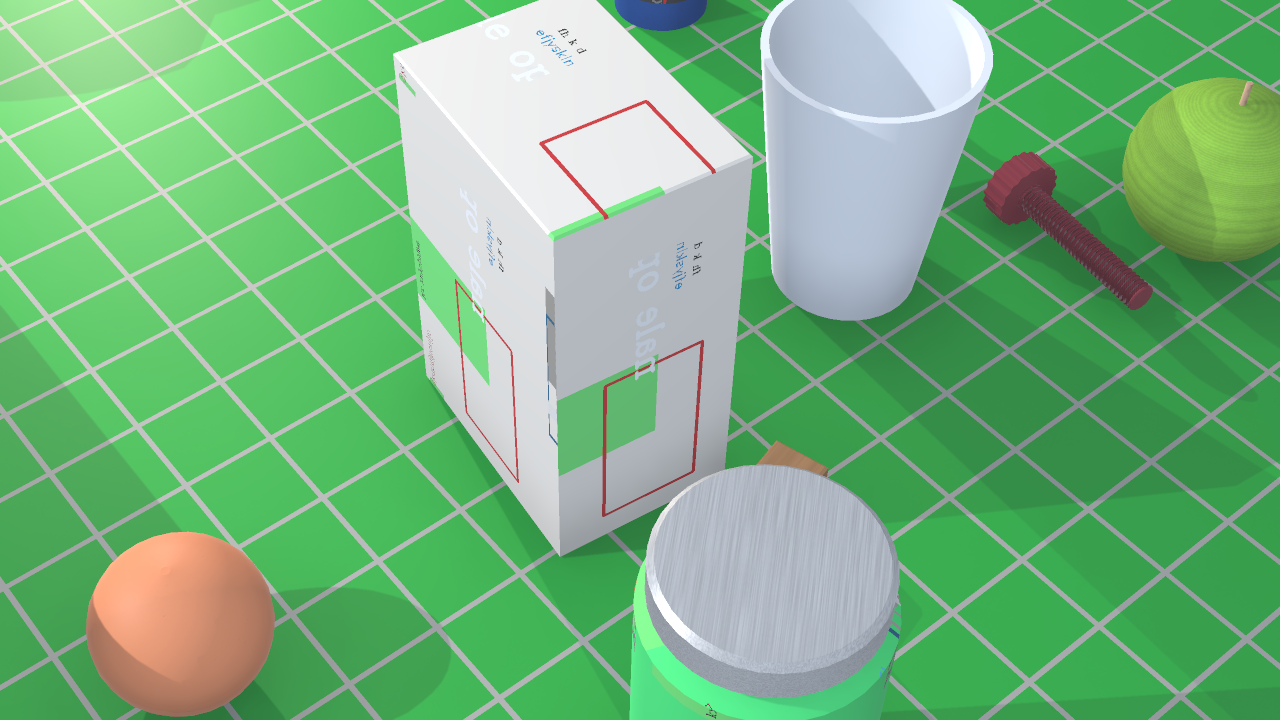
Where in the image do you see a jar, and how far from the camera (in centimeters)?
(765, 602), 43.2 centimeters

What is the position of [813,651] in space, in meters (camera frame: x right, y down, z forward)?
(0.041, 0.069, 0.423)

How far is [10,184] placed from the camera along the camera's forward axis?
0.72 metres

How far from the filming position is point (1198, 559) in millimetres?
612

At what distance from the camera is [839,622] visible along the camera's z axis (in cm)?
42.9

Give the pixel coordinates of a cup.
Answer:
[860, 168]

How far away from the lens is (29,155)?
0.74 m

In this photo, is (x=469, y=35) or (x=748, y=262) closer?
(x=469, y=35)

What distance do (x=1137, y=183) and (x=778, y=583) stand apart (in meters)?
0.32

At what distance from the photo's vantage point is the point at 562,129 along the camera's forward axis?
52.4 cm

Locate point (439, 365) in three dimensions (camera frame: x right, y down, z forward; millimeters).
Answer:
(-72, 2, 639)

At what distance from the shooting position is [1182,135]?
669 mm

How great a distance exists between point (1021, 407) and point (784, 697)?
0.26m

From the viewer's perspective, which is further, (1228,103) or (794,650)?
(1228,103)

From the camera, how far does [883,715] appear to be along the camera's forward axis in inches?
22.40

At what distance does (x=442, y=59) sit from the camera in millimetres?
545

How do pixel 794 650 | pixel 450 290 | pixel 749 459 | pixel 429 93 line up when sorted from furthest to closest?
pixel 749 459 > pixel 450 290 > pixel 429 93 > pixel 794 650

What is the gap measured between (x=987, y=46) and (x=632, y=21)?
0.22 metres

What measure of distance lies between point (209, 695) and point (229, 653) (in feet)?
0.05
